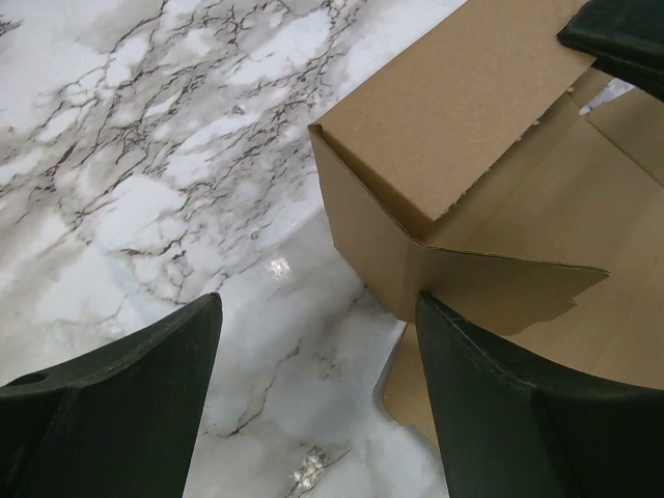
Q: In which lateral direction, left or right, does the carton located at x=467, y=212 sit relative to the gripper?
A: right
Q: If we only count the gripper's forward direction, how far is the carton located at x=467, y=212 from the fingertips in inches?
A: around 3.2 in
